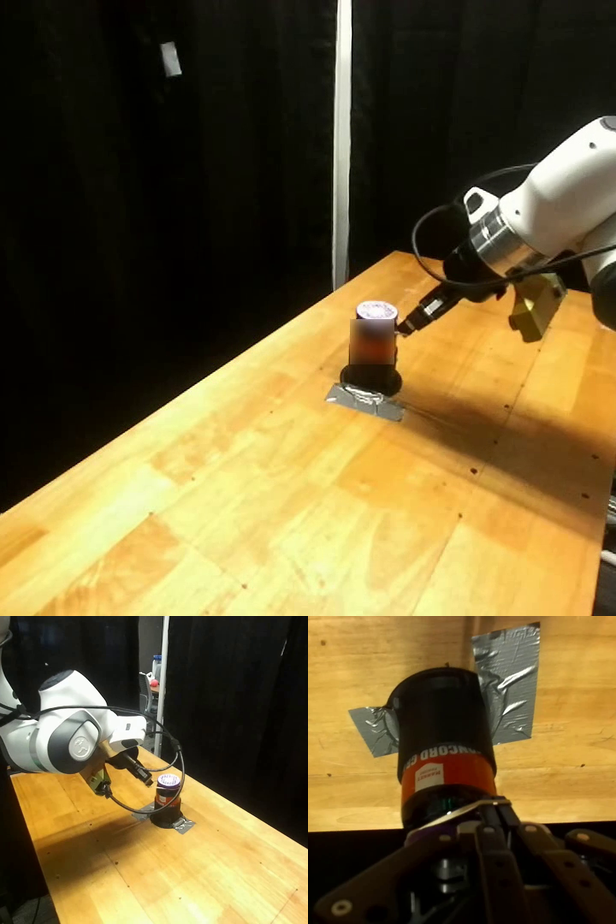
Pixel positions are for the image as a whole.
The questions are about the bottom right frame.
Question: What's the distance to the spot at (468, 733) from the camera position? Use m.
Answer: I'd estimate 0.232 meters.

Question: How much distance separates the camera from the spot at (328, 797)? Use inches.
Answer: The camera is 15.5 inches from the spot at (328, 797).

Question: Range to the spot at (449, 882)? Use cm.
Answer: Depth: 12.2 centimeters.

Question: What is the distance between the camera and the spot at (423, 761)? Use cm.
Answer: That's 21.5 centimeters.

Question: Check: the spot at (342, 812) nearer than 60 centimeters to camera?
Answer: Yes.

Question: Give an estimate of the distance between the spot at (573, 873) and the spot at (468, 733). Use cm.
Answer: Estimated: 15.1 centimeters.

